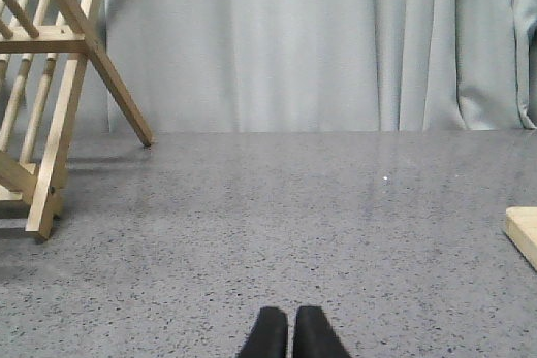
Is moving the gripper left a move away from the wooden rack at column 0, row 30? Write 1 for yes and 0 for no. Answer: 0
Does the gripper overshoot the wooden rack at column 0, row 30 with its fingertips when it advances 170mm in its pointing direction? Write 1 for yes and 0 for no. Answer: 0
